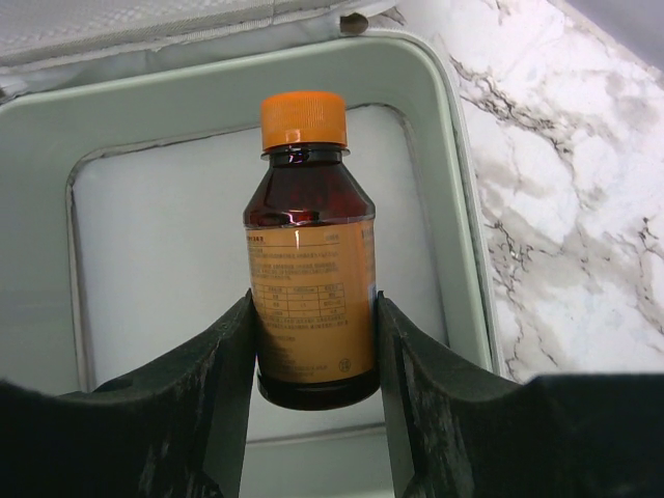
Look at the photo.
does the camera sit more than 4 cm from the spot at pixel (170, 442)
(A) Yes
(B) No

A

Farther one, the spot at pixel (299, 84) or the spot at pixel (588, 201)?
(A) the spot at pixel (299, 84)
(B) the spot at pixel (588, 201)

B

At what distance from the camera does the spot at pixel (162, 160) appear?
(A) 46.5 cm
(B) 28.2 cm

B

